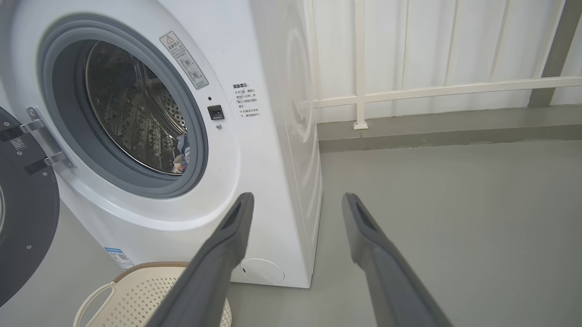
Seen from the camera, the spot at (453, 96) lies at a depth of 109 cm.
The camera sees the spot at (157, 238) at a depth of 52 cm.
In the depth comparison of the spot at (354, 83) and the spot at (78, 179), the closer one is the spot at (78, 179).
The spot at (518, 191) is at a depth of 69 cm.
